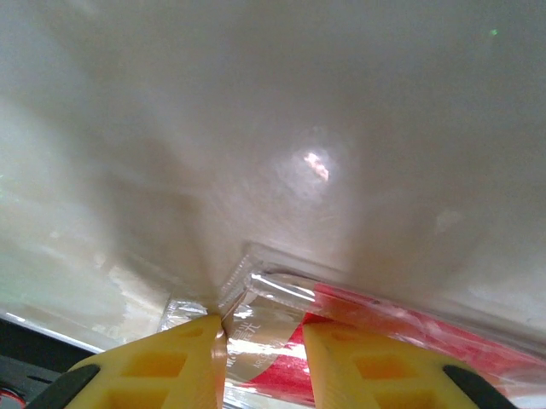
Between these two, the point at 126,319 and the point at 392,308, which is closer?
the point at 392,308

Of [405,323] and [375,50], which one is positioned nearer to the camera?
[375,50]

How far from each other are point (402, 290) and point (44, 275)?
0.082 m

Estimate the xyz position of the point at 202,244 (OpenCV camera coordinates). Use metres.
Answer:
(-0.012, 0.007, 0.060)

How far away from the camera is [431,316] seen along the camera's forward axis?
0.232ft

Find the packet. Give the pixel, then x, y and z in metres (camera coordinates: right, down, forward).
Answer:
(273, 336), at (0.002, 0.033, 0.086)

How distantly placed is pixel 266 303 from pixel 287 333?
0.015 meters

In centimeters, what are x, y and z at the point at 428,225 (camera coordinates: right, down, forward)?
(2.4, 0.3, 5.0)

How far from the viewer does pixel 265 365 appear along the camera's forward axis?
100 mm

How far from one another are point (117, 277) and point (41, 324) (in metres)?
0.054

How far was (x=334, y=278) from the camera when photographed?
6.5 centimetres

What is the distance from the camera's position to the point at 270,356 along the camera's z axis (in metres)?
0.095

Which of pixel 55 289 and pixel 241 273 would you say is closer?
pixel 241 273

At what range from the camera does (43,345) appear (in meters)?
0.116

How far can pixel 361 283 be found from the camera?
6.5 cm

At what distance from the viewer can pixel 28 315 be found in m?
0.104

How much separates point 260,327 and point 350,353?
2.3 centimetres

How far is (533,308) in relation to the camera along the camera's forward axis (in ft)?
0.212
